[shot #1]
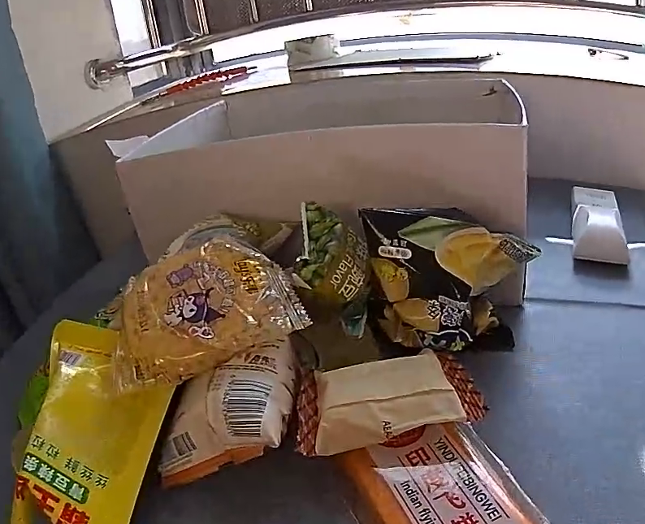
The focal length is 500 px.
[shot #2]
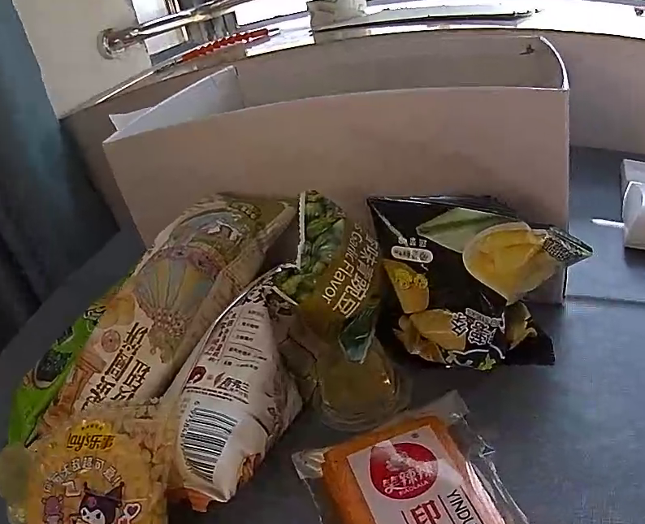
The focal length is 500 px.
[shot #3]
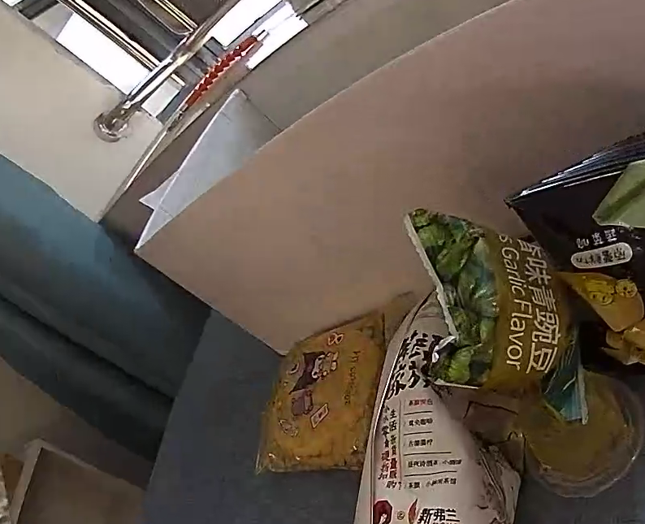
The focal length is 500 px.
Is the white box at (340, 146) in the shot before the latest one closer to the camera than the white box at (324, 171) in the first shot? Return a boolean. True
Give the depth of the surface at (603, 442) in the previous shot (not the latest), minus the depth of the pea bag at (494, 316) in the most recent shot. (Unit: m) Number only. 0.048
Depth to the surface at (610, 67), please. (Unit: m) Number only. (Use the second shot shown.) 0.396
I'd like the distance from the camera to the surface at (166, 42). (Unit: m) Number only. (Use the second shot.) 1.052
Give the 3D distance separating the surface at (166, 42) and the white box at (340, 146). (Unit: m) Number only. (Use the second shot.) 0.992
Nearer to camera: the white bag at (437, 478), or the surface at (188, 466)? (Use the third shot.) white bag at (437, 478)
